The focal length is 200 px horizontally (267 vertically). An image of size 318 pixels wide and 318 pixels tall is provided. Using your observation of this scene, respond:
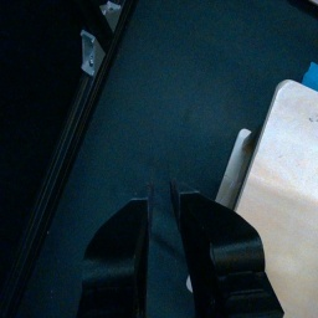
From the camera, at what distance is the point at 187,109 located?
10.10 inches

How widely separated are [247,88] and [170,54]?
4.19 inches

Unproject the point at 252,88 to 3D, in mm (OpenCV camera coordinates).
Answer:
(118, -68, 245)

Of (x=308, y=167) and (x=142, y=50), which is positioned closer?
(x=308, y=167)

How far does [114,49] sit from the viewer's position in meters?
0.277

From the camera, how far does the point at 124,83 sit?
0.892 feet

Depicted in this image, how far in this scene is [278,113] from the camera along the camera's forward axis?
0.409ft

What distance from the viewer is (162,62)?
0.870 feet

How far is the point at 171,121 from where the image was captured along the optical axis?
0.850 ft

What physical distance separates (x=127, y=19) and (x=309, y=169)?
10.29 inches

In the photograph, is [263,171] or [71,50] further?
[71,50]

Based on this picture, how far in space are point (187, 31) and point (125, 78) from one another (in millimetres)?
96

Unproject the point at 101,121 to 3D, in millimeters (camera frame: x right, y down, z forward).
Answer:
(-82, -42, 275)

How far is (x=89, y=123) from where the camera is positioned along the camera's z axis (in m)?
0.277

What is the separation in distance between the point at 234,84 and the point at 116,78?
0.524 feet

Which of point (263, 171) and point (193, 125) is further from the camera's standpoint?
point (193, 125)

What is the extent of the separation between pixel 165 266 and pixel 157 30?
23.9cm

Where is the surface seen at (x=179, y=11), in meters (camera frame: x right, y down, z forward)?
(0.027, -0.153, 0.265)

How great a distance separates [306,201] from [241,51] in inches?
7.12

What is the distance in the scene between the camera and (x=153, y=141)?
26.2 cm

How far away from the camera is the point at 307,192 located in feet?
0.393
